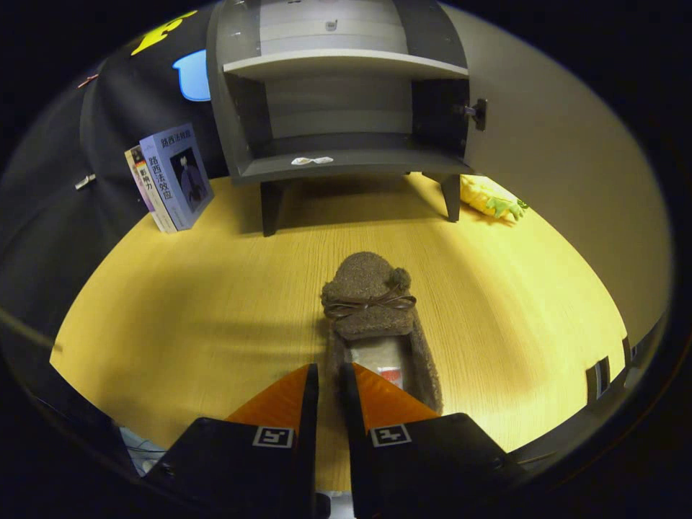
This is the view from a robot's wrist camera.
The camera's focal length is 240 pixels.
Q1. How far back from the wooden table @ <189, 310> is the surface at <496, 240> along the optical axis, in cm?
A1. My estimate is 10.3 cm.

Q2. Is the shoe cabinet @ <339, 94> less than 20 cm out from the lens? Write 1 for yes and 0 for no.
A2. 0

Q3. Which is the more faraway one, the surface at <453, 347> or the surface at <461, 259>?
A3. It would be the surface at <461, 259>.

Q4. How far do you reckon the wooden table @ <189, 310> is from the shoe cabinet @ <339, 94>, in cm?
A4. Approximately 59.0 cm.

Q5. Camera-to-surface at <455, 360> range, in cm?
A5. Roughly 20.5 cm.

